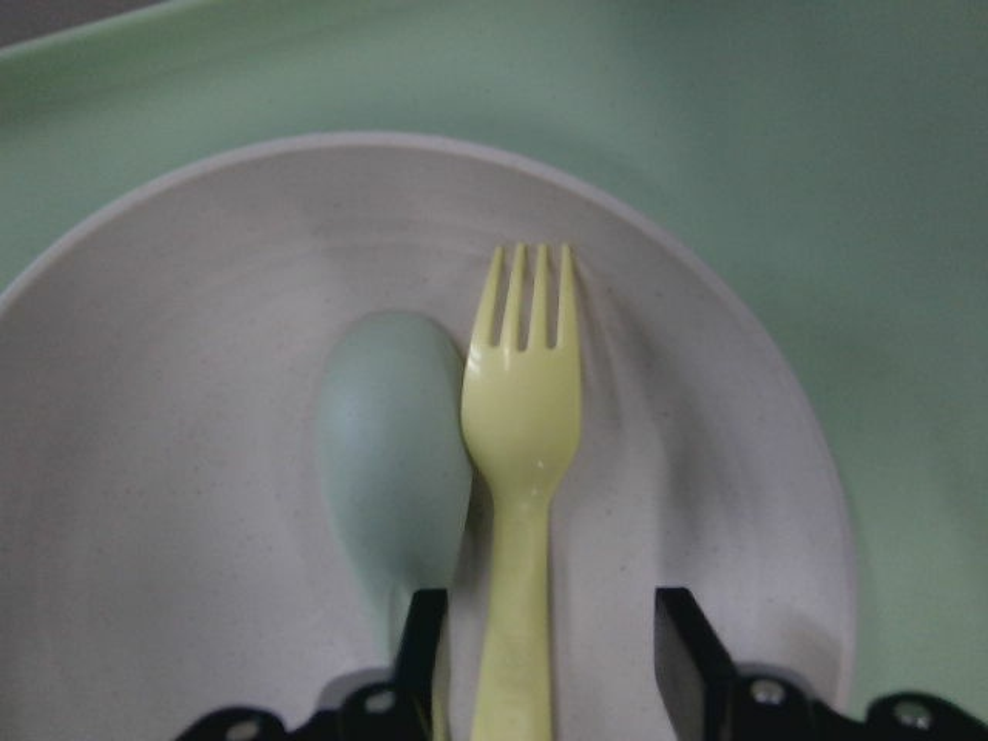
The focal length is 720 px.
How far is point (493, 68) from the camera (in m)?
0.167
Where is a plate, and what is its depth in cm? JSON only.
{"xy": [155, 385], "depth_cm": 16.7}
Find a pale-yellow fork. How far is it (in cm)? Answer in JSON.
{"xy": [521, 402], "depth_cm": 15.2}
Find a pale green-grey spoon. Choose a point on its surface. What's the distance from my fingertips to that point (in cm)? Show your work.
Where the fingertips would meet: at (550, 631), depth: about 16.0 cm
Pale green-grey spoon: at (388, 446), depth: about 15.9 cm
Forward = object depth - fingertip depth = 15.9 - 16.0 = -0.1 cm
Right of the fingertips: about -3.6 cm
Down from the fingertips: about -4.1 cm
Distance = sqrt(forward^2 + right^2 + down^2) = sqrt((-0.1)^2 + (-3.6)^2 + (-4.1)^2) = 5.5 cm
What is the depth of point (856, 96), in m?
0.170
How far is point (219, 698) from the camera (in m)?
0.173
